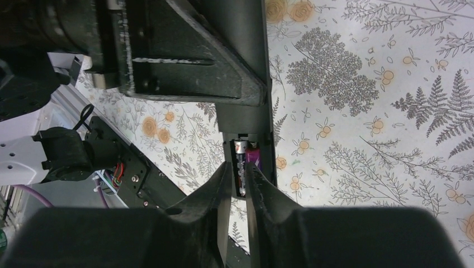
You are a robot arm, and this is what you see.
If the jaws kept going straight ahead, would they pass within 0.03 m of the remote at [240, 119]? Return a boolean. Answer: True
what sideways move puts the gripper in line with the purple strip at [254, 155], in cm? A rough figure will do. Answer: That's 1 cm to the right.
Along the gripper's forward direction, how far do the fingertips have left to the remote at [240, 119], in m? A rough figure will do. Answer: Approx. 0.03 m.
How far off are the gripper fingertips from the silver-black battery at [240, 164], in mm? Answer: Looks like 22 mm.
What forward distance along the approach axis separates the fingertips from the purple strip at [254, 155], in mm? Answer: Approx. 14 mm.
